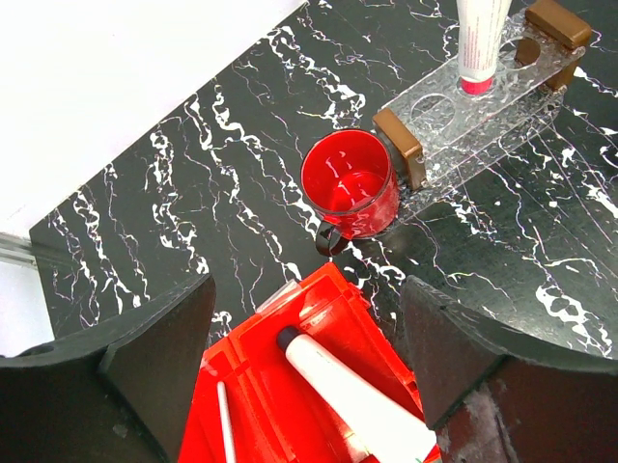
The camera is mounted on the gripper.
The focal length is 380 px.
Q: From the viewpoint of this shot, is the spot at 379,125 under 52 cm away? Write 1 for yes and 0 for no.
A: 1
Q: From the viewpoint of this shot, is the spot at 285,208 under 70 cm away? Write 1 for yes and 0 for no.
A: 1
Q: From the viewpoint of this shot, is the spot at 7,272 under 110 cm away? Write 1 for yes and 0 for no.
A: 1
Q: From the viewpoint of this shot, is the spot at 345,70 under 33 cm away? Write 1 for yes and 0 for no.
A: 0
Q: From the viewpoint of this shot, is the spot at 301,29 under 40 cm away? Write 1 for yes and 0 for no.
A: 0
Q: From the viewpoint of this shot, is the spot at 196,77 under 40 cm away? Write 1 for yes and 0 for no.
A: 0
